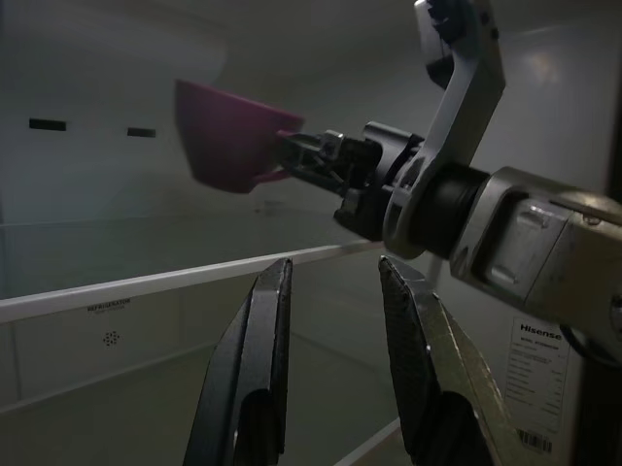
Seen from the camera, the spot at (492,195) lies at a depth of 15.3 cm.
The camera is separated from the spot at (595,87) by 29.5 cm.
Measured from the camera, the closer of the spot at (355,204) and the spot at (406,365) is the spot at (406,365).
Of the two, the spot at (17,355) and the spot at (441,326), the farther is the spot at (17,355).
The spot at (17,355) lies at a distance from the spot at (492,195) of about 48.4 cm.
The range from the camera to the spot at (459,413) is 6.7 cm.
The estimated distance from the spot at (595,87) to the spot at (441,326) is 31.4 cm.
